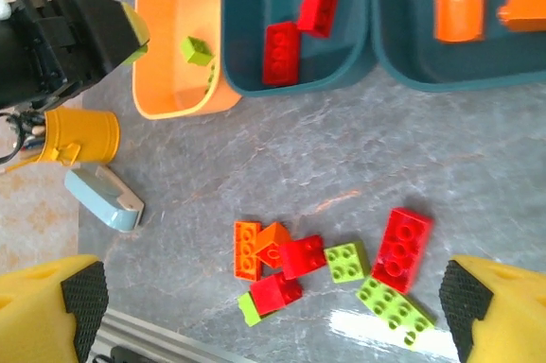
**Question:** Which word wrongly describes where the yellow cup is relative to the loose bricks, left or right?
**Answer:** right

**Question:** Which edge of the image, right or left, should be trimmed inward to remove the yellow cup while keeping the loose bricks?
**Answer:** left

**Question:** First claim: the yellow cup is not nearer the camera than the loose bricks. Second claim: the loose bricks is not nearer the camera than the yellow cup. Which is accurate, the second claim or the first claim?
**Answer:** the first claim

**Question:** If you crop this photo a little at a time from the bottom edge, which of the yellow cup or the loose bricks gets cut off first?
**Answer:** the loose bricks

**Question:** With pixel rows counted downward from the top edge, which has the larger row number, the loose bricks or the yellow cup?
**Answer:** the loose bricks

